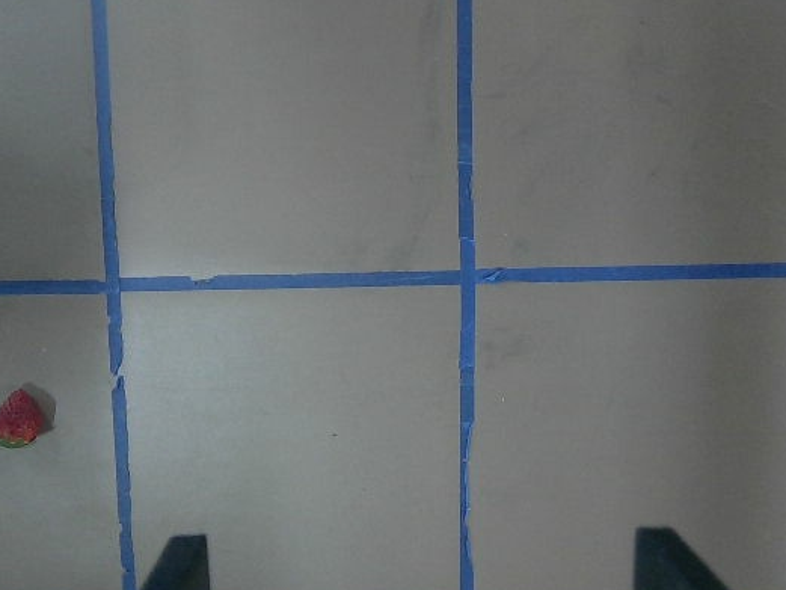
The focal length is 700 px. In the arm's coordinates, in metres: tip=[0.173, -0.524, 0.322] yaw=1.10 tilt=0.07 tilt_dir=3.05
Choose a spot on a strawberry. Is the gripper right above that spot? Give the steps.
Strawberry: pixel (18, 421)
Where the gripper would land: (399, 361)
Offset right in the image ≈ -0.256 m
Offset up in the image ≈ -0.034 m
Image right, in the arm's axes = (cos(yaw), sin(yaw)) = (cos(1.10), sin(1.10)) = (0.454, 0.891)
Image up, in the arm's axes = (-sin(yaw), cos(yaw)) = (-0.891, 0.454)
Move = offset right * image right + offset up * image up = -0.256 * (0.454, 0.891) + (-0.034) * (-0.891, 0.454) = (-0.086, -0.244) m
Target = tip + move = (0.173, -0.524) + (-0.086, -0.244) = (0.087, -0.768) m
Length of the move = sqrt((-0.086)^2 + (-0.244)^2) = 0.259 m
Lined up (within 0.02 m)? 0.259 >= 0.02, so no
